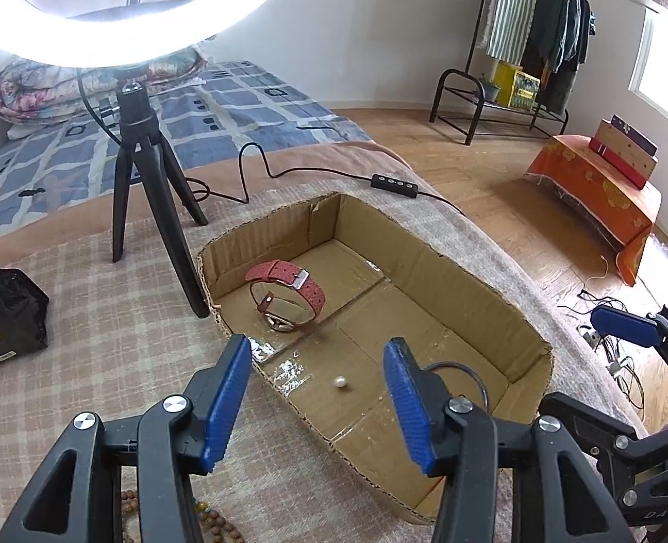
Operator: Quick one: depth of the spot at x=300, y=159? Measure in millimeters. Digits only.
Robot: 477
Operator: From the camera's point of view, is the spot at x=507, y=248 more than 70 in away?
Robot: No.
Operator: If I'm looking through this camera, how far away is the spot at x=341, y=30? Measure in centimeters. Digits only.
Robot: 131.1
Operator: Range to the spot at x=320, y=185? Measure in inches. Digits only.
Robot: 16.8
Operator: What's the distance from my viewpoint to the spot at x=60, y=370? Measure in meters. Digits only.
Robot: 0.192
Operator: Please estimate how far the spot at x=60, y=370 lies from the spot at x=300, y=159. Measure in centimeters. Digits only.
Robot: 43.4
